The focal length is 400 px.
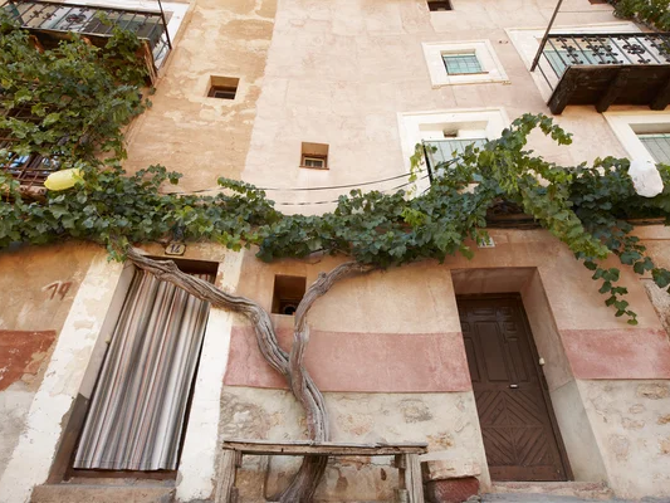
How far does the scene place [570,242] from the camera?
149 inches

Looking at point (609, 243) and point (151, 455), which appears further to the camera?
point (609, 243)

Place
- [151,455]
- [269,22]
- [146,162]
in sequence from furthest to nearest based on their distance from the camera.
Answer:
[269,22] → [146,162] → [151,455]

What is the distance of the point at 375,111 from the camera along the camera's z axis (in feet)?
21.9

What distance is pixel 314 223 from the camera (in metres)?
4.44

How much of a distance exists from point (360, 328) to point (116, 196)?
3.17 metres

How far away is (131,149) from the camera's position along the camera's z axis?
5.70m

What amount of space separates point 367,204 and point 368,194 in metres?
0.12

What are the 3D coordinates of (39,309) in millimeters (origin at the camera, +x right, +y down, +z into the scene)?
(-3016, 597, 3973)

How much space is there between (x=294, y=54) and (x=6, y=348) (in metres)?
6.61

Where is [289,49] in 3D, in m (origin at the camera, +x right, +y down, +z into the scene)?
(-0.89, -3.94, 7.79)

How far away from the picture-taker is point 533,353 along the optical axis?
464cm

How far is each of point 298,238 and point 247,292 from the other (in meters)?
0.82

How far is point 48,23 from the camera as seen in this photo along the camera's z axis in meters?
7.28

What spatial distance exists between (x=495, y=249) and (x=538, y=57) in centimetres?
434

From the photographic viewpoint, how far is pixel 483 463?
3.49 m

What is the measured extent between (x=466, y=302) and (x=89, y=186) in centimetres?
461

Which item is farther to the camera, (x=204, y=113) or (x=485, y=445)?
(x=204, y=113)

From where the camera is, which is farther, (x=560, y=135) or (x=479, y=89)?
(x=479, y=89)

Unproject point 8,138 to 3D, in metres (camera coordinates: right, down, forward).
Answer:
(-4.43, -1.52, 5.26)

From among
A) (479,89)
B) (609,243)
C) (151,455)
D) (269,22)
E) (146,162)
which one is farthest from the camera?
(269,22)

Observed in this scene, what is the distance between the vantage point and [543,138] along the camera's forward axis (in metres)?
6.02

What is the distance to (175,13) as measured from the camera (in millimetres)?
8196
